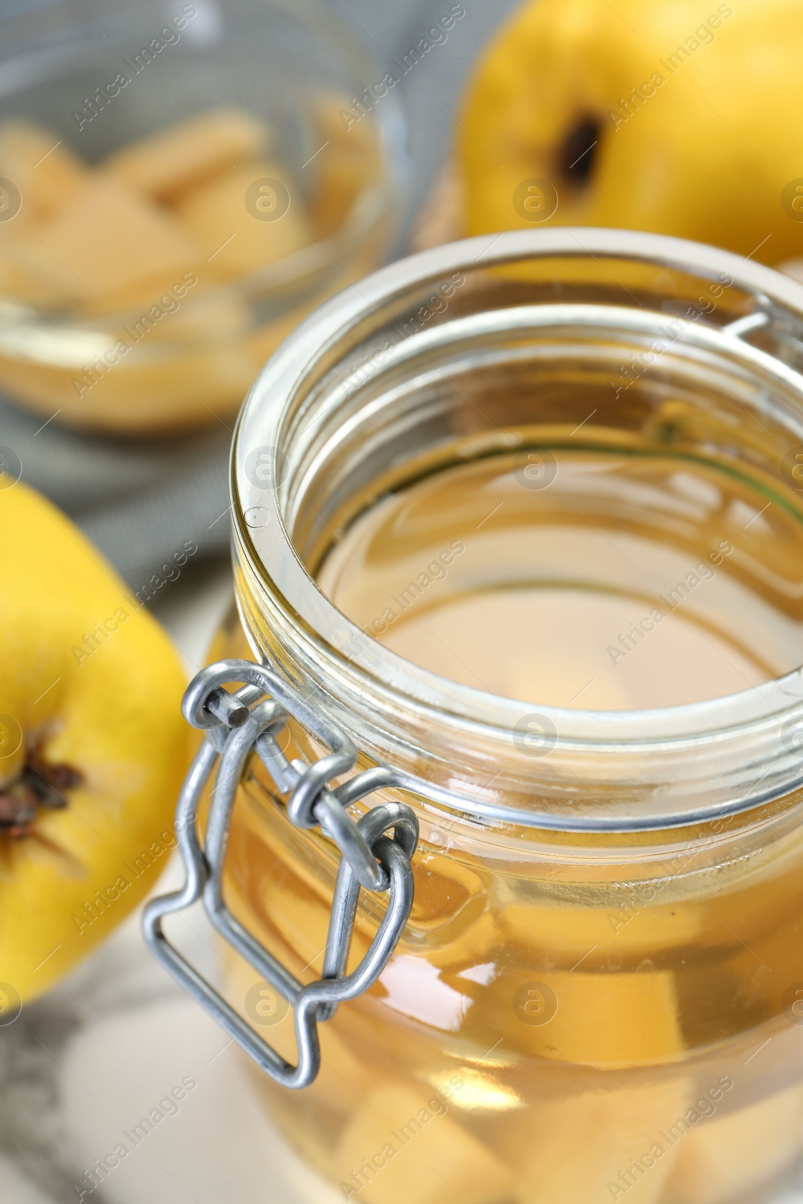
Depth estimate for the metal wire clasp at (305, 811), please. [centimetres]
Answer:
It's 22.5 centimetres away.
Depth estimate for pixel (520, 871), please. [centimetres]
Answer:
It's 24.2 centimetres away.
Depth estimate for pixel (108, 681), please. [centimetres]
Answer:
It's 28.4 centimetres away.
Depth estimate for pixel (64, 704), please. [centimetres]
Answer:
It's 28.2 centimetres away.
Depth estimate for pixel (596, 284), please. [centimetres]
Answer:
It's 29.8 centimetres away.
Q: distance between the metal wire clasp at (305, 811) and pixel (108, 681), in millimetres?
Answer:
Straight line: 68 millimetres.
